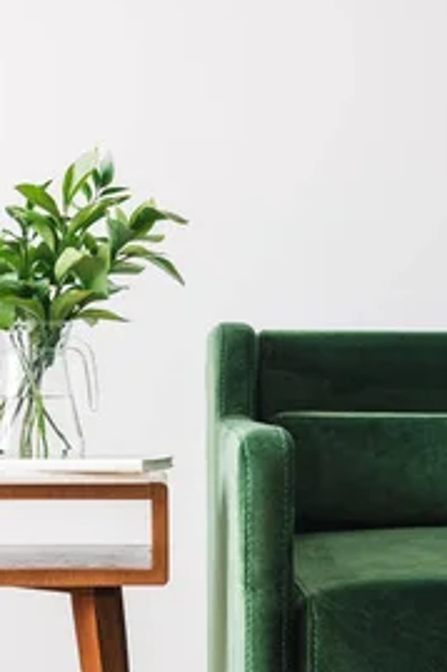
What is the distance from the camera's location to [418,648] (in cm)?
155

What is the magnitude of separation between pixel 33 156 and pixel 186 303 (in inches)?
13.8

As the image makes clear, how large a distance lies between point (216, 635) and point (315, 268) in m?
0.71

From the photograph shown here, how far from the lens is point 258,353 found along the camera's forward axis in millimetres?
2297

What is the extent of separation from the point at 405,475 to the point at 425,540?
28 centimetres

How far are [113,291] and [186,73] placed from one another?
691 millimetres

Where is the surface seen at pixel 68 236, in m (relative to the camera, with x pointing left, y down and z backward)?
(0.20, -0.13, -1.93)

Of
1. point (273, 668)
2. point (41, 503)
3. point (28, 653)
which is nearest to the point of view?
point (273, 668)

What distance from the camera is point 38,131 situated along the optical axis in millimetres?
2497

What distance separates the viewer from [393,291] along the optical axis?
2522 millimetres

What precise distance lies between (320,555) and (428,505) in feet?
1.29

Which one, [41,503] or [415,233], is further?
[415,233]

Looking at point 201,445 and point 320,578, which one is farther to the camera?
point 201,445

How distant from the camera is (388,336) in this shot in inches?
91.3

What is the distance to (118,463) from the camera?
175 cm

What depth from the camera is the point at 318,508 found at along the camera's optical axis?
2.15 metres

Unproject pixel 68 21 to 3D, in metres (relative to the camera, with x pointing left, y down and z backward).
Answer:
(0.26, -0.52, -2.50)

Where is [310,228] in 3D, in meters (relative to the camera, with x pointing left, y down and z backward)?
(-0.14, -0.18, -2.52)

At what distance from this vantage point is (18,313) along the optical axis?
1.90 meters

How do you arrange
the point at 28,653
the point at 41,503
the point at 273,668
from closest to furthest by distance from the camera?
1. the point at 273,668
2. the point at 41,503
3. the point at 28,653

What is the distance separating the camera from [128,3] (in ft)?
8.22

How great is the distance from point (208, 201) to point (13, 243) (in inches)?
25.4

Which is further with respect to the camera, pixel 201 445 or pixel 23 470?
pixel 201 445
